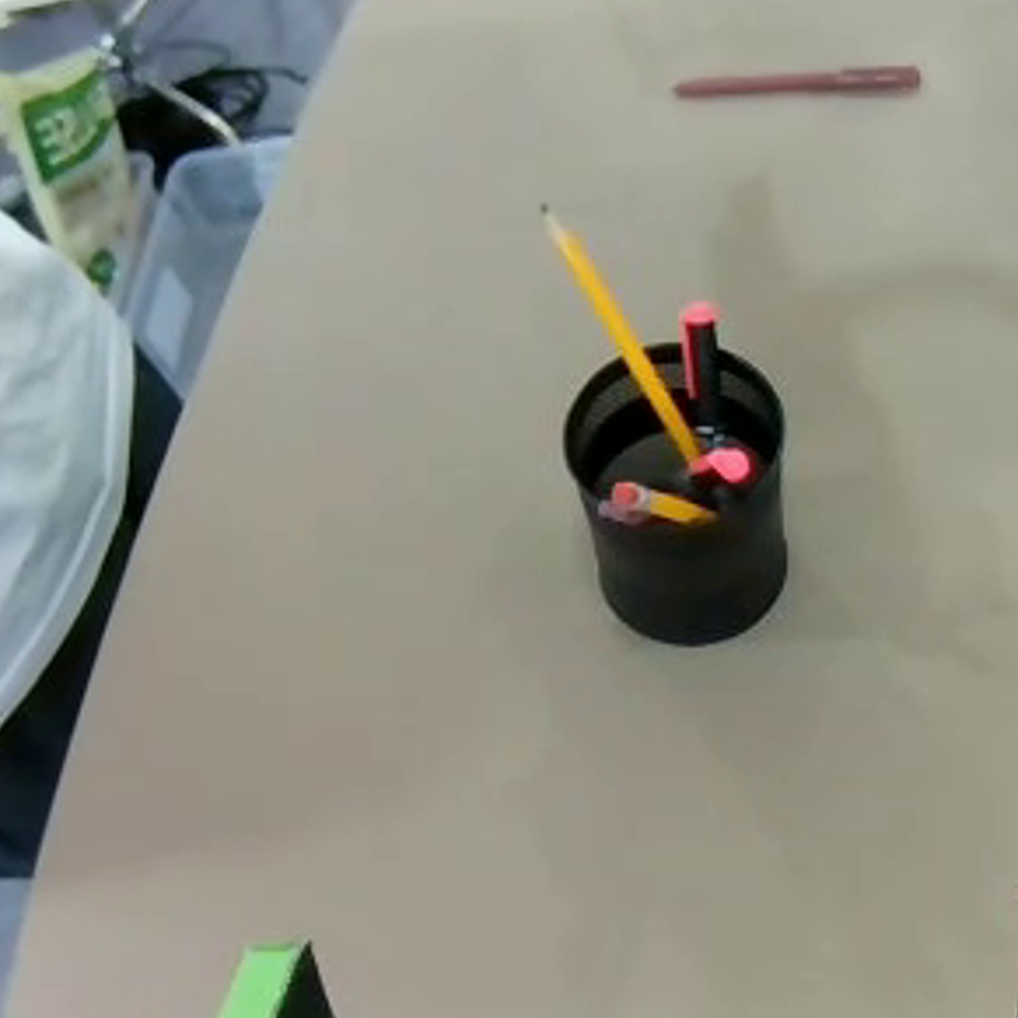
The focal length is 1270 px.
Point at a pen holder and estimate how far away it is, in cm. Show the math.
Position in the image: (701, 582)
Opposite edges: (583, 501), (779, 496)
Span in pixels = sqrt((779 - 583)**2 + (501 - 496)**2) = 196 px
True span ~ 7.2 cm
Depth = focal length * true span / span in pixels = 1270 * 7.2 / 196 = 46.7 cm
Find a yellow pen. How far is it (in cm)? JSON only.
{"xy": [592, 288], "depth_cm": 45.4}
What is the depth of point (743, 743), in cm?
51.1
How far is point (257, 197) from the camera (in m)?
1.887
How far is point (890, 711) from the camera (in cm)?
51.1
